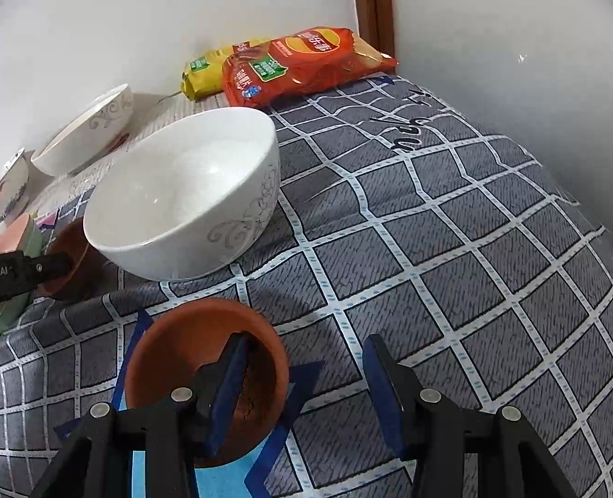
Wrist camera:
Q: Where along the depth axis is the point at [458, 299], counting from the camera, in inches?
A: 4.9
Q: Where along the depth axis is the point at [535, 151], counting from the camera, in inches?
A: 10.6
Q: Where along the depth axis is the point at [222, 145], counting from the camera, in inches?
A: 6.9
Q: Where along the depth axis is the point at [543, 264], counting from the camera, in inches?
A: 4.8
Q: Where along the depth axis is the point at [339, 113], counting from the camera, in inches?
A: 10.1
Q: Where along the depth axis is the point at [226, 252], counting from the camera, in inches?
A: 5.1
